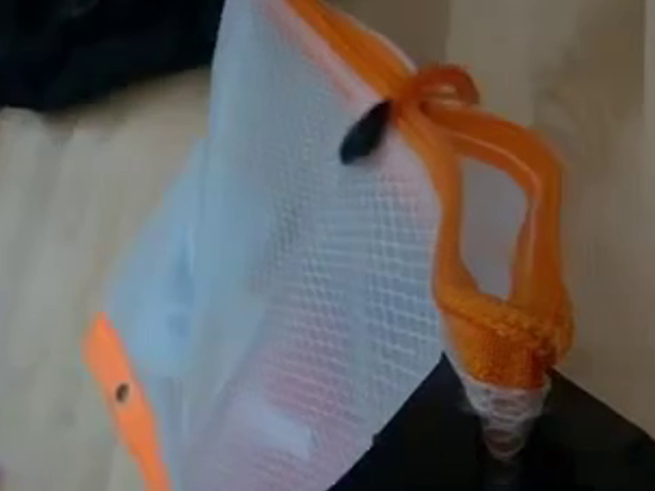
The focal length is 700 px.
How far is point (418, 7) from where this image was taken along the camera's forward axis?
1.066 ft

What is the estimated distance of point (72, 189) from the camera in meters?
0.488

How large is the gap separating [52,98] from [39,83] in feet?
0.059

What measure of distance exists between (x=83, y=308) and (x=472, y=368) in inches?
14.96

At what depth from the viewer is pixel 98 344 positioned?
0.403 meters

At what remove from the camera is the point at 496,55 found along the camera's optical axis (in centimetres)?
28.5

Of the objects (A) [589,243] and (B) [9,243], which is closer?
(A) [589,243]

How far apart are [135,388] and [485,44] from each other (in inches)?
9.27

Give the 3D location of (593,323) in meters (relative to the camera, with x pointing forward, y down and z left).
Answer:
(0.223, 0.026, -0.088)

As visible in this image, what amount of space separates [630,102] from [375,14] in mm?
148

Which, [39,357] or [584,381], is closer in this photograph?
[584,381]

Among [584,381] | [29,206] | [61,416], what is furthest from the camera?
[29,206]

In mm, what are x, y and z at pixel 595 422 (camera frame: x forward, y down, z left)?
(73, 19, -29)

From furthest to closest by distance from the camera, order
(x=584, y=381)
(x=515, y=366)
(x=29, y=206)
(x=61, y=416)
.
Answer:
1. (x=29, y=206)
2. (x=61, y=416)
3. (x=584, y=381)
4. (x=515, y=366)

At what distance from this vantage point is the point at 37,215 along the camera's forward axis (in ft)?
1.669

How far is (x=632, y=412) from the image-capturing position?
205 millimetres

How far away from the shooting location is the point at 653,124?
230 millimetres

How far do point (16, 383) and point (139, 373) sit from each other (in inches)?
5.37

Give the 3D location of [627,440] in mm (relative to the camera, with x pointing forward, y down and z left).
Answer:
(68, 20, -31)

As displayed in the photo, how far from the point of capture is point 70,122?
20.58 inches

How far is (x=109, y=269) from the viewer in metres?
0.426

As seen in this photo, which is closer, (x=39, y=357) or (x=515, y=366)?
(x=515, y=366)

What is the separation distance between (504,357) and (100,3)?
456mm
